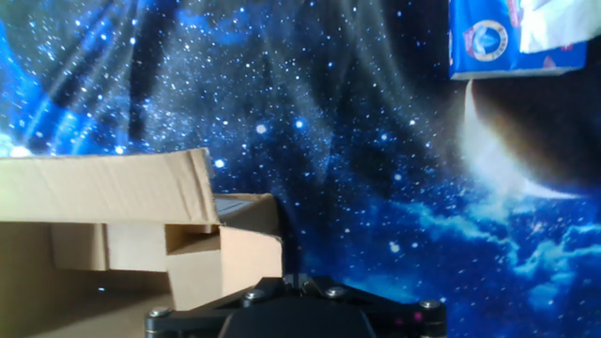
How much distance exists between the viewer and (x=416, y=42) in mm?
377

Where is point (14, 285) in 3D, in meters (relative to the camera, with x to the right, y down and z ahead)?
(-0.250, 0.104, 0.367)

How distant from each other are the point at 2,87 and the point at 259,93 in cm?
29.3

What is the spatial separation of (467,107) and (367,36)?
0.357 ft

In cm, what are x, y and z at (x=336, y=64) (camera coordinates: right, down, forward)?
(3.1, -9.4, 39.5)

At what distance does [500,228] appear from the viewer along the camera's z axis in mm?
383

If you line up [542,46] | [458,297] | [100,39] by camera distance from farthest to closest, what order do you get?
[100,39] > [458,297] > [542,46]

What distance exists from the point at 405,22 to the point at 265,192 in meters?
0.203

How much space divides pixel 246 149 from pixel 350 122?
0.106m

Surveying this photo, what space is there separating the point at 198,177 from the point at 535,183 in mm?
289

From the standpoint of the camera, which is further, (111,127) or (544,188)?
(111,127)

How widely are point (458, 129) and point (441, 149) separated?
23 millimetres

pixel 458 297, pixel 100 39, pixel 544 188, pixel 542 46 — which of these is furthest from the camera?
pixel 100 39

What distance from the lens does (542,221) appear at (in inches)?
14.80

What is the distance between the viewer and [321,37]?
0.395m

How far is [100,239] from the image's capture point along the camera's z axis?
388 mm

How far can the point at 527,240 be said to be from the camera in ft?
1.247

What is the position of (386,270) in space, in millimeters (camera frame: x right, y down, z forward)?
(80, 101, 408)

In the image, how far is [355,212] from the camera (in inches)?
16.01

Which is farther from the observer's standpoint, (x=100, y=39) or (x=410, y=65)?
(x=100, y=39)

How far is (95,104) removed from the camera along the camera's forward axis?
0.442m

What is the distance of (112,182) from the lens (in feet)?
0.901

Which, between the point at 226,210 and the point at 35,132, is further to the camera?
the point at 35,132
